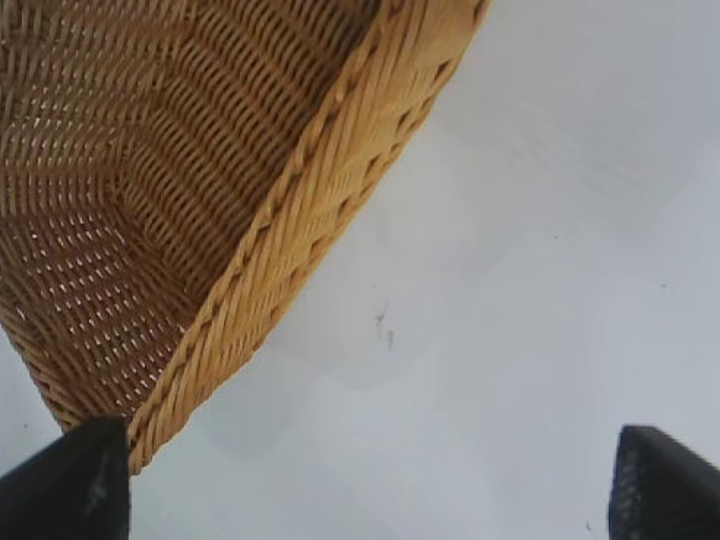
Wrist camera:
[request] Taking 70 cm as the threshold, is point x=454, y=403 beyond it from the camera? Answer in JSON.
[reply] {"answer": false}
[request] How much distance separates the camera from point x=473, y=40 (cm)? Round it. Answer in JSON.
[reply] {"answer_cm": 28}
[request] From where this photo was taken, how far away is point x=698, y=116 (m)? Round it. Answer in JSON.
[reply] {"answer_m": 0.23}
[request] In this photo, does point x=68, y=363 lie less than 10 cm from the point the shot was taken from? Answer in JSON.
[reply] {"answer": false}
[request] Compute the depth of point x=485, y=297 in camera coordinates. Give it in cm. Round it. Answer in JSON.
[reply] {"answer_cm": 28}
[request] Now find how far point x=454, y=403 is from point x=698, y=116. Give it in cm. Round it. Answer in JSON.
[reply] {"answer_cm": 14}
